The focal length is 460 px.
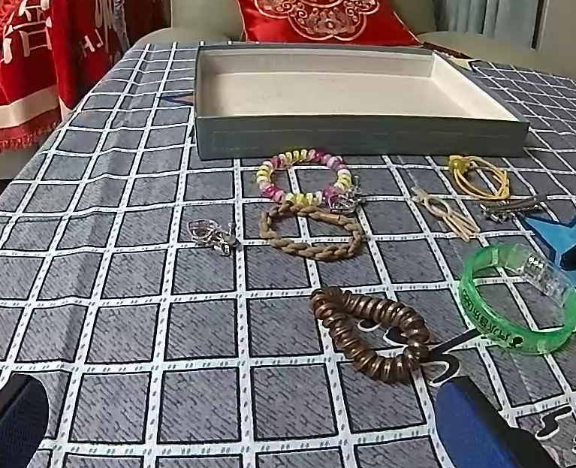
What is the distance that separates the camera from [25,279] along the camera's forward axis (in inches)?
9.36

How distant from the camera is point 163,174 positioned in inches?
13.08

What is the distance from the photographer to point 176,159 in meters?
0.348

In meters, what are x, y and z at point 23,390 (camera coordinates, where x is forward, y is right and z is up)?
(0.088, -0.059, -0.035)

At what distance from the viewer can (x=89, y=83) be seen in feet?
3.020

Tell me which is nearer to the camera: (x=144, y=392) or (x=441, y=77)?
(x=144, y=392)

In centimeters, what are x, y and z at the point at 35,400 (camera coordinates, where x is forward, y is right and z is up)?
(9.3, -5.9, -4.0)

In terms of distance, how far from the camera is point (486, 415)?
89 millimetres

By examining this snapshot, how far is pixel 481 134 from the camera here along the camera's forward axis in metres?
0.367

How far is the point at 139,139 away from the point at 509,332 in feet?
1.055

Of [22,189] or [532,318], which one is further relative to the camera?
[22,189]

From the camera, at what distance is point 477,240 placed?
28.7 centimetres

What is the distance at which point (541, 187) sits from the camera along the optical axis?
1.145 feet

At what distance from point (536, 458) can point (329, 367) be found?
0.136m

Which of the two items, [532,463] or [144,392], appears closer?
[532,463]

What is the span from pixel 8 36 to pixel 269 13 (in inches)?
23.24

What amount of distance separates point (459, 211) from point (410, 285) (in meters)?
0.092

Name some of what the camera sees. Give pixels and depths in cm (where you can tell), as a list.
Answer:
- pastel bead bracelet (306,175)
- brown wooden bead bracelet (373,333)
- green bangle (520,299)
- yellow cord (478,175)
- braided bracelet (313,231)
- empty grey tray (354,137): 35.2 cm
